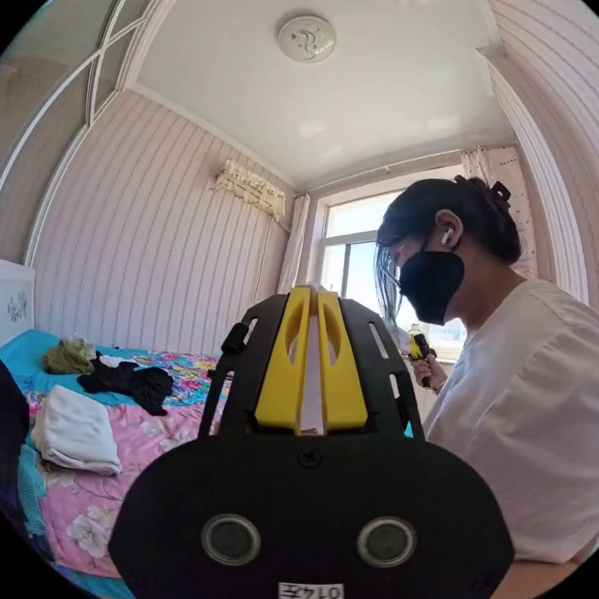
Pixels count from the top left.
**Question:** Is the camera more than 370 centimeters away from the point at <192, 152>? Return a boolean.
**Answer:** false

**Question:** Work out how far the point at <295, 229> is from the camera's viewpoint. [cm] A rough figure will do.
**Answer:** 311 centimeters

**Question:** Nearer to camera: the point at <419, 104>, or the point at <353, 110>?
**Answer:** the point at <419, 104>

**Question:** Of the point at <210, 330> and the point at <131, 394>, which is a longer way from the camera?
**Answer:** the point at <210, 330>

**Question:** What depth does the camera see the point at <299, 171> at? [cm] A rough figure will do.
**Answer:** 285 centimeters

